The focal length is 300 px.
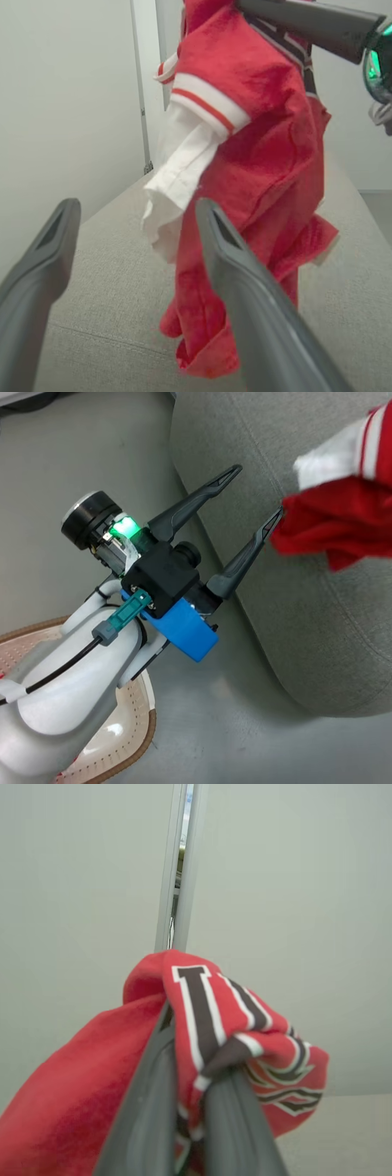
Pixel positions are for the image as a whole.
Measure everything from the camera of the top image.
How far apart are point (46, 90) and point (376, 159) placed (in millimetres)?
1220

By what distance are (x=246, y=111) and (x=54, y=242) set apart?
112 millimetres

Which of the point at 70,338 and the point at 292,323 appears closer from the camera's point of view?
the point at 292,323

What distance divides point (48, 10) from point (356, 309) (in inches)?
37.77

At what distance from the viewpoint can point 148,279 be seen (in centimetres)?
39.8

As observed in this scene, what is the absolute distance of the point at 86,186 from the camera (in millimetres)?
1025

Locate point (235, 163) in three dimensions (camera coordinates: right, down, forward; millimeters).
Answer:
(22, -18, 173)

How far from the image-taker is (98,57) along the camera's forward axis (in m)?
1.04

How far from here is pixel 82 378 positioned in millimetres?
337

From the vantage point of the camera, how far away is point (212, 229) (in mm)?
90

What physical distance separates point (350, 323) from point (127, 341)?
23.4 cm

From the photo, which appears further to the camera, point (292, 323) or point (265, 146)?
point (265, 146)

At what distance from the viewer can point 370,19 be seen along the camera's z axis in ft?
0.53

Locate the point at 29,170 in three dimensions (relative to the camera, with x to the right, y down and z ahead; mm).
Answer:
(-442, -68, 747)

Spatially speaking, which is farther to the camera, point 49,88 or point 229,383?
point 49,88

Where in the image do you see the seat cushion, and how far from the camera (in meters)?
[123,306], 0.365 meters

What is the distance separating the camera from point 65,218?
0.09m

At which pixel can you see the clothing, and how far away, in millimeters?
[264, 158], 169 millimeters

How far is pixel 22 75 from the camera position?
2.301 feet
